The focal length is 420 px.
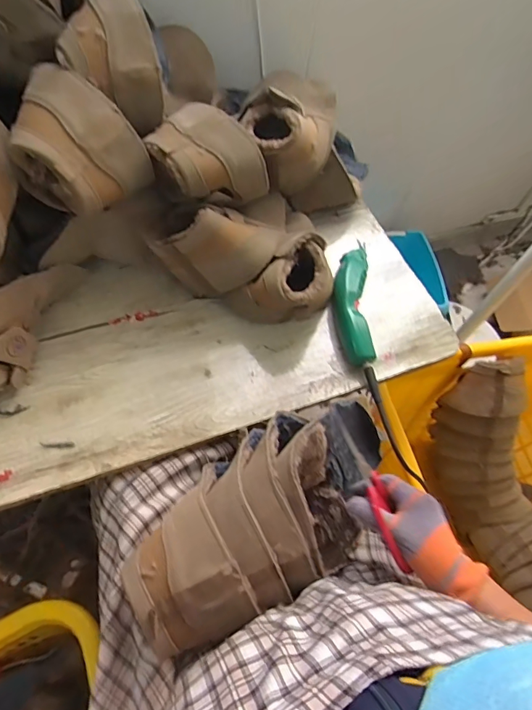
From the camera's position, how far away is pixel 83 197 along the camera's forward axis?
1.532ft

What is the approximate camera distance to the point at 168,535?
0.422 metres

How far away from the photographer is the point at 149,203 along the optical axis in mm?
585

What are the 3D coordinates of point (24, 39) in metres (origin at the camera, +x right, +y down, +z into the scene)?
(-0.284, -0.371, 0.495)

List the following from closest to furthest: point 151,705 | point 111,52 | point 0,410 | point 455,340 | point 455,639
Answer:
point 455,639 < point 151,705 < point 111,52 < point 0,410 < point 455,340

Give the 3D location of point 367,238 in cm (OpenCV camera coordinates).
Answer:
(18.6, -21.4, 77.1)

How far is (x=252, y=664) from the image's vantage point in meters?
0.288

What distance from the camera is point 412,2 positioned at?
113.2 centimetres

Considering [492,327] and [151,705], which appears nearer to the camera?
[151,705]

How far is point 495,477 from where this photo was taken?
2.949ft

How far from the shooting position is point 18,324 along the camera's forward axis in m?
0.521

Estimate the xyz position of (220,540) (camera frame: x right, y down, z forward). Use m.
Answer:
(-0.045, 0.180, 0.408)

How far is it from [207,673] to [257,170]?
1.746 ft

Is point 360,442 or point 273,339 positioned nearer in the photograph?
point 360,442

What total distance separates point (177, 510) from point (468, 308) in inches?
44.88

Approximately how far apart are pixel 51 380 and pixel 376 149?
4.258ft

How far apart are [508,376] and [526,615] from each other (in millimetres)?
513

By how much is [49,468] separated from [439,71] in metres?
1.295

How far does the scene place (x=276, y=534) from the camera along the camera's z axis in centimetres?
42.1

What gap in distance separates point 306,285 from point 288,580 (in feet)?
1.165

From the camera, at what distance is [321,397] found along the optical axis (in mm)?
594

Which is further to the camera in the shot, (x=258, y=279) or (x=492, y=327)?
(x=492, y=327)

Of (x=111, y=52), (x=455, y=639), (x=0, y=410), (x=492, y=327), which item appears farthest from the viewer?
(x=492, y=327)
